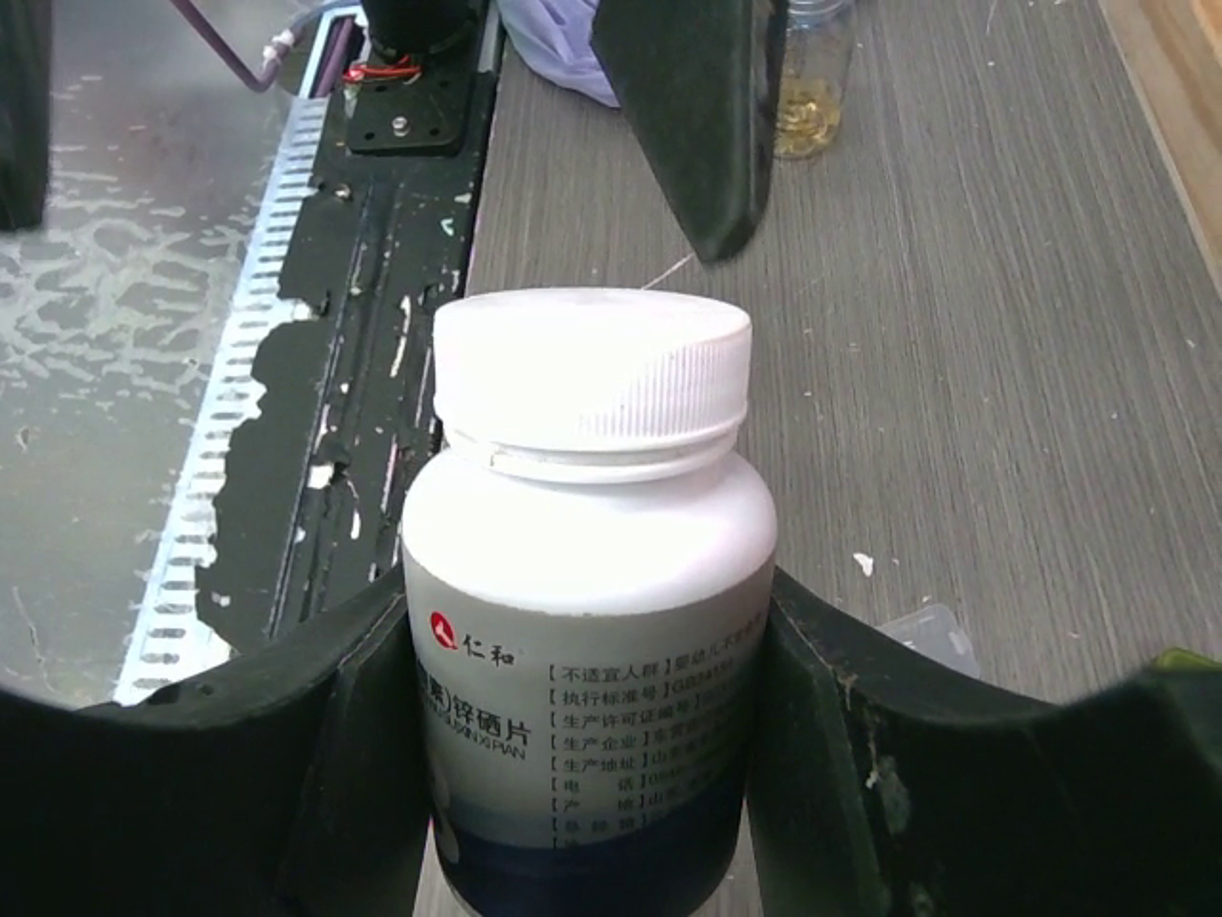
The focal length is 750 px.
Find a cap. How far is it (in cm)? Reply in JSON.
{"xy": [587, 367], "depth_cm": 8.3}
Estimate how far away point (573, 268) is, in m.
0.394
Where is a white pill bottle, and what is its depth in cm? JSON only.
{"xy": [592, 526], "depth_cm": 8.8}
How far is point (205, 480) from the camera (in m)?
0.364
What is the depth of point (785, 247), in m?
0.383
